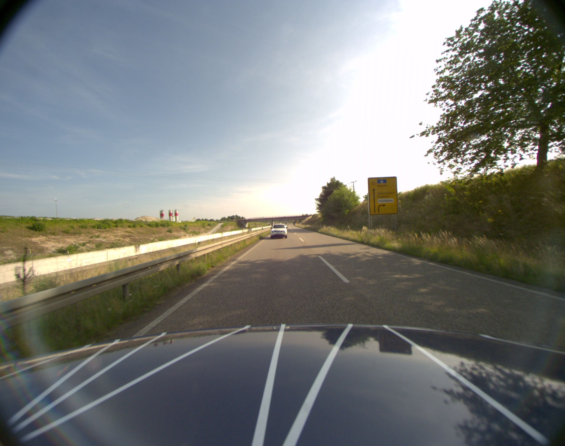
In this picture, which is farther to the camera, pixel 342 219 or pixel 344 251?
pixel 342 219

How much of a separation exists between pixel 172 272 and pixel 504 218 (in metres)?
14.8

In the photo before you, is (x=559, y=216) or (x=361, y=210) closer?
(x=559, y=216)

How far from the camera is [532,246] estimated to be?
7393 mm

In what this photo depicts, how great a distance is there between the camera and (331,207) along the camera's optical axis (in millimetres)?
45284

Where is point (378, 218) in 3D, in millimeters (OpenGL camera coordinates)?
(10709, 734, -22439)

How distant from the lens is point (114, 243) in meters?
44.8

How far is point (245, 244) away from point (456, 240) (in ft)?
41.3

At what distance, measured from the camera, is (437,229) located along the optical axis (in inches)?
501

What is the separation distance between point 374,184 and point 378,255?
821 centimetres

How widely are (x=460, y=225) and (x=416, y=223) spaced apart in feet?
11.8

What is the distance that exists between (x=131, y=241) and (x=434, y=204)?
2511 inches

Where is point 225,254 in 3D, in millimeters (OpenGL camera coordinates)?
(-2934, -1480, -9958)

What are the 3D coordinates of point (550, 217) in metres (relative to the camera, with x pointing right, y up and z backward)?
(10.80, 0.30, -8.04)

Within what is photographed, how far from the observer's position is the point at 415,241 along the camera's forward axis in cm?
1128

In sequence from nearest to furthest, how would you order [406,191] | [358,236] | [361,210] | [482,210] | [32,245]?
[482,210] < [358,236] < [406,191] < [361,210] < [32,245]

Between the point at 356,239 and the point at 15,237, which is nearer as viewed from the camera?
the point at 356,239

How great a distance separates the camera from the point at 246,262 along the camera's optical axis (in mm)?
8871

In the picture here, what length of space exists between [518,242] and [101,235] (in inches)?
2635

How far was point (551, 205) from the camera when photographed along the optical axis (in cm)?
845

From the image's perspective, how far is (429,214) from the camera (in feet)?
50.7

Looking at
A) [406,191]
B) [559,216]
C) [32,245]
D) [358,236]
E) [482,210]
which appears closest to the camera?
[559,216]

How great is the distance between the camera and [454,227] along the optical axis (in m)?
11.9
